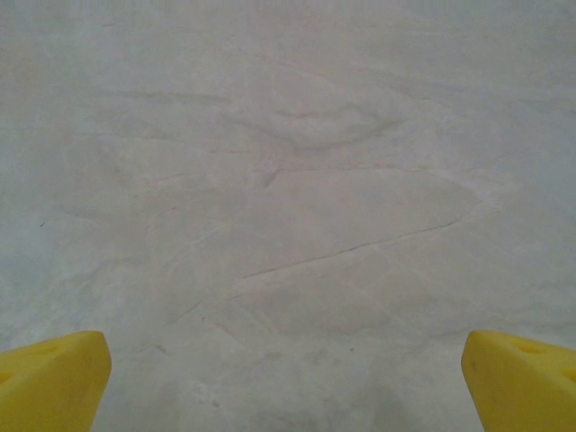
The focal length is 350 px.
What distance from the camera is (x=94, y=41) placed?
0.759 feet

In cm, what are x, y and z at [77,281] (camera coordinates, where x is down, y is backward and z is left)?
(2.6, -14.1, 8.2)

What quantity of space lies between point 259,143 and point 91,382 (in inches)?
5.18

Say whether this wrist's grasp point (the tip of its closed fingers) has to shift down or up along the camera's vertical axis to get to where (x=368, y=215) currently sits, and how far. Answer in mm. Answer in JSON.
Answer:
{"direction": "up", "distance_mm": 36}

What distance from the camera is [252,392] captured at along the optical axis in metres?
0.12

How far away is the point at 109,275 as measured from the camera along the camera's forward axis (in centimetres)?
14.2

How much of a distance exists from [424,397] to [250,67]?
0.647 ft

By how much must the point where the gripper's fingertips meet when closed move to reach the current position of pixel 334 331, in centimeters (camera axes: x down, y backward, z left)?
(0.8, -4.0, -1.9)

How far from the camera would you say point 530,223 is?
0.531ft

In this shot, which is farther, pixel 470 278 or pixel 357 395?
pixel 470 278

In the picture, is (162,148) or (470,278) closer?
(470,278)

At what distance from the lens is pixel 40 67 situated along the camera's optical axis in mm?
215

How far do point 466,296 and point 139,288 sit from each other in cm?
13.1

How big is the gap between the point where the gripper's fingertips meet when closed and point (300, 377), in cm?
3.8

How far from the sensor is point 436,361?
0.419 feet

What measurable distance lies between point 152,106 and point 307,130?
8.8 cm

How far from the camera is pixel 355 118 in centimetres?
19.8

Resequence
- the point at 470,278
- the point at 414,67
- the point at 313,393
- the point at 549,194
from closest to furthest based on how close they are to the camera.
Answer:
the point at 313,393
the point at 470,278
the point at 549,194
the point at 414,67

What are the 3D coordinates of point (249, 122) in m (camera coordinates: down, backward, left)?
(-0.052, -0.193, 0.018)

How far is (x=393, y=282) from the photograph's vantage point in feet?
0.47

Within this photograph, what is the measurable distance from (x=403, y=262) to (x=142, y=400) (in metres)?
0.11

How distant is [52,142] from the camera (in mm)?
181

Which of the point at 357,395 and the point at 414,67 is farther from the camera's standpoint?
the point at 414,67

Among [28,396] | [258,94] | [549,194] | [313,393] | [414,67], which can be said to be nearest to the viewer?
[28,396]

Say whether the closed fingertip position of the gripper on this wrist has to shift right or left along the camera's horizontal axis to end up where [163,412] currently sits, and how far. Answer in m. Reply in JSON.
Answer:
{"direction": "left", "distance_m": 0.041}

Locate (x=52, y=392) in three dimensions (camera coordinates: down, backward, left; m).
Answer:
(0.036, -0.072, 0.047)

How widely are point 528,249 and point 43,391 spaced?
17.9 cm
